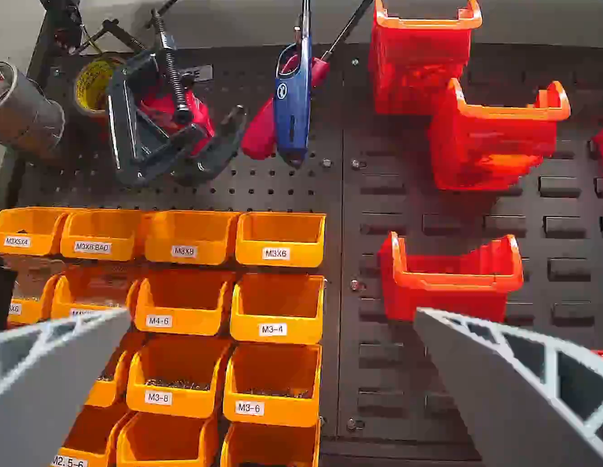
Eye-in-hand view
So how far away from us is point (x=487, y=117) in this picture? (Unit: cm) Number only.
38.7
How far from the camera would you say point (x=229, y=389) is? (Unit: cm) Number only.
42.8
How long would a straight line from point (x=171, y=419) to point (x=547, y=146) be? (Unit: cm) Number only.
46.3
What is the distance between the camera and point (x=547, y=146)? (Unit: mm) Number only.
398
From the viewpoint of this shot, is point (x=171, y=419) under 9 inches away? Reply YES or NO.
NO
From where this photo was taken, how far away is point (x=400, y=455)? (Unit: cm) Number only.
47.5
